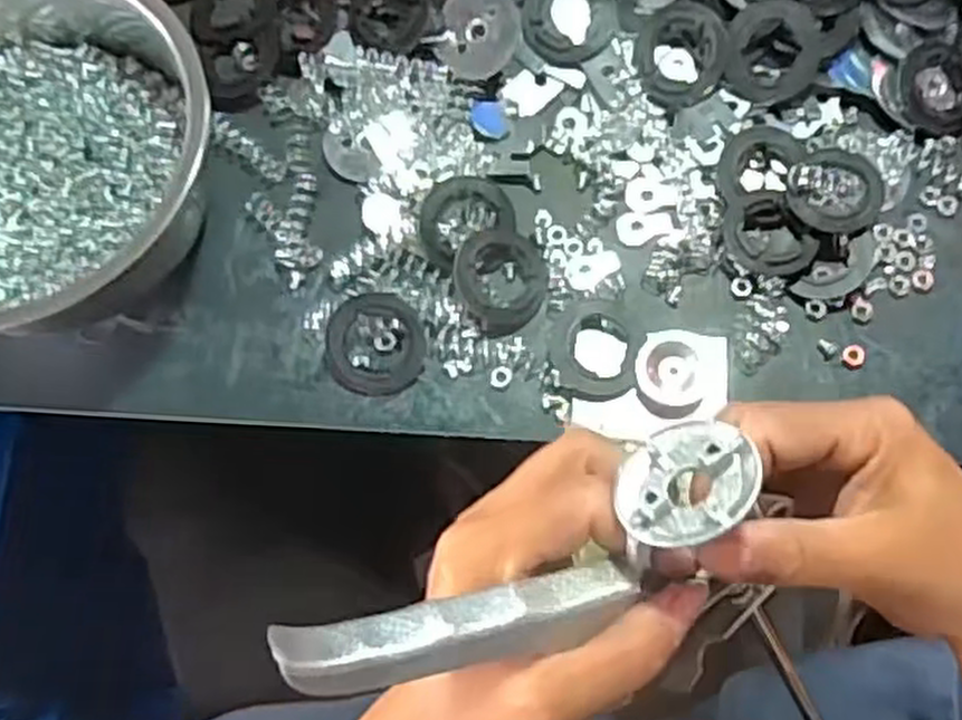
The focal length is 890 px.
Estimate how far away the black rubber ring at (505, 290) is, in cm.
44.0
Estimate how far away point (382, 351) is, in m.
0.427
